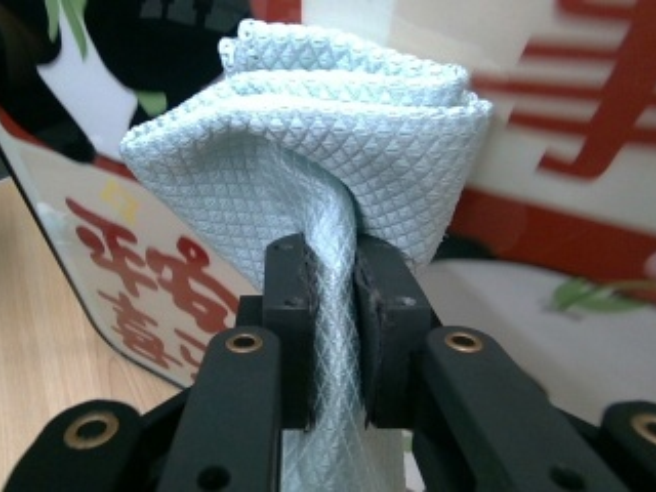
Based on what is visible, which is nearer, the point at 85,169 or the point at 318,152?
the point at 318,152

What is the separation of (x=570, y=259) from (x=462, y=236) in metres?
0.03

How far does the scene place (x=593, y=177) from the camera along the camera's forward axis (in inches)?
3.30

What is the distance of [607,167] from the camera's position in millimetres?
81

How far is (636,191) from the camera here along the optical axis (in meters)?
0.08

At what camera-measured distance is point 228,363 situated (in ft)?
0.21

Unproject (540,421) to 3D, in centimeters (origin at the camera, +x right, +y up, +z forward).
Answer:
(2.6, -2.2, 5.7)

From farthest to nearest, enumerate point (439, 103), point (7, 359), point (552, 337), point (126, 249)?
point (7, 359), point (126, 249), point (552, 337), point (439, 103)

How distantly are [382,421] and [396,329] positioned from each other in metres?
0.02

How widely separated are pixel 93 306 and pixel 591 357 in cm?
23.2

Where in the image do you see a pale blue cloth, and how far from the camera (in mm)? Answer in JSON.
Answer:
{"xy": [318, 132], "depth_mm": 81}

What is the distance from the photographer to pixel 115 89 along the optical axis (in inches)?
4.86

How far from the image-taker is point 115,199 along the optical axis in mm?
160

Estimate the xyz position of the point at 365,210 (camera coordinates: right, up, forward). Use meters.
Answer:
(0.008, 0.007, 0.093)

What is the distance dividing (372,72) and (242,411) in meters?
0.06

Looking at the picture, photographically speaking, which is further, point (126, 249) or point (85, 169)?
point (126, 249)

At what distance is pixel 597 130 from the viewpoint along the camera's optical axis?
0.258 feet

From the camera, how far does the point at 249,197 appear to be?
0.10 meters
